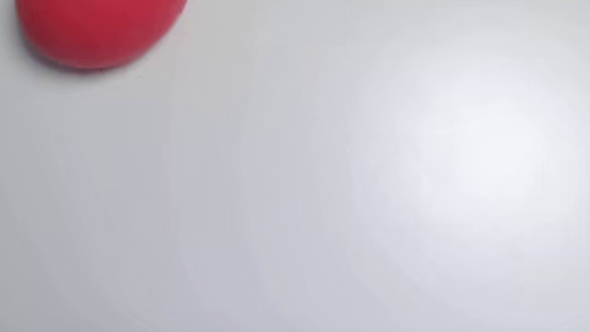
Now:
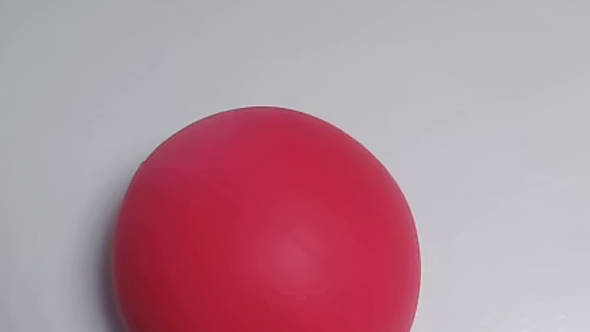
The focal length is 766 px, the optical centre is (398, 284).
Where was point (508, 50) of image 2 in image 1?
out of view
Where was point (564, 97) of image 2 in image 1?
out of view
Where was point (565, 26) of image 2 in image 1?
out of view
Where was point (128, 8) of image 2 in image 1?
out of view
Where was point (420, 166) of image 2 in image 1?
out of view
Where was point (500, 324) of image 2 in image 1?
[271, 10]
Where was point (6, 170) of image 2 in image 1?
out of view
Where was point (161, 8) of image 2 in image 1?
out of view
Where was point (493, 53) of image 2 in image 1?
out of view
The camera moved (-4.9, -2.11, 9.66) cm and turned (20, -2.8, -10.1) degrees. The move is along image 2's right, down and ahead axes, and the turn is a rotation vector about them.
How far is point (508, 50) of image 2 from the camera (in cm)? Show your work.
Same point in image 1: out of view, so can't triangulate
Depth ≈ 22.0 cm
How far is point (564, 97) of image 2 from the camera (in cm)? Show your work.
Same point in image 1: out of view, so can't triangulate
Depth ≈ 21.4 cm
